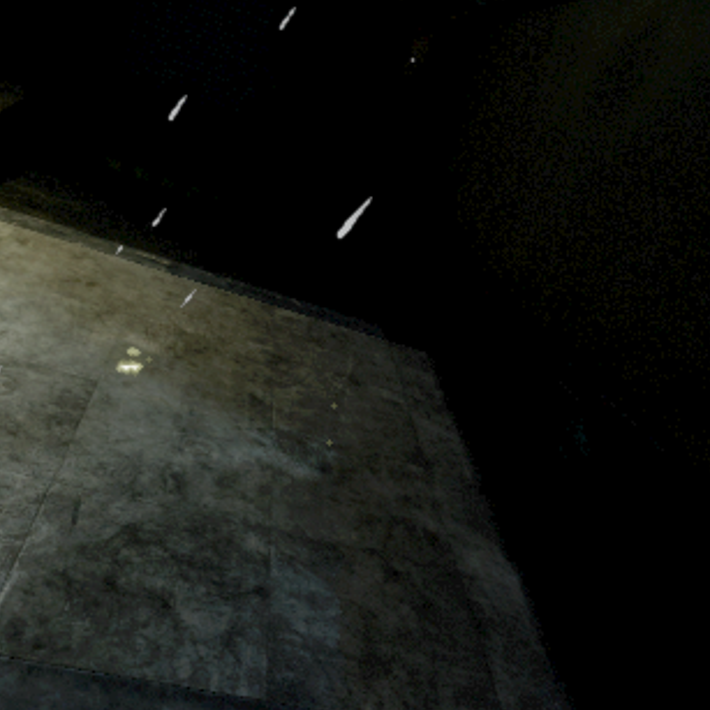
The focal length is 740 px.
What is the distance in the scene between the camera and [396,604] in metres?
4.09

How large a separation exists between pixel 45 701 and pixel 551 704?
8.41 feet

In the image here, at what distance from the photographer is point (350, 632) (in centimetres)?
375

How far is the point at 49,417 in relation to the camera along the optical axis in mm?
4579

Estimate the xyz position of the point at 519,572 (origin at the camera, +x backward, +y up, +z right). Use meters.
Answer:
(-4.83, -1.49, 1.11)

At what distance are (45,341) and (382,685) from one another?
3.52m

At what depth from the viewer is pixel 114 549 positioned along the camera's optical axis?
3.72 meters

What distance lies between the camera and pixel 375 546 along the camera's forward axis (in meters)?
4.53

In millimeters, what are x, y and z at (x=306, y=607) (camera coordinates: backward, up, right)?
(-3817, -1367, -261)

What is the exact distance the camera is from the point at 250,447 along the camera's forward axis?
5080mm

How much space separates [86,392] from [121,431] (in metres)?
0.48

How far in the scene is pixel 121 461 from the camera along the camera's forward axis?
442 centimetres

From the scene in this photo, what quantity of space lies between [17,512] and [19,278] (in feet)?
9.89

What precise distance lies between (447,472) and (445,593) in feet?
4.97

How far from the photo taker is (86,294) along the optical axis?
6.37 m

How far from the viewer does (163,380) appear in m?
5.50

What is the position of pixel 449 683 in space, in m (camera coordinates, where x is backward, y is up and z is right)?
(-3.66, -1.73, 0.50)
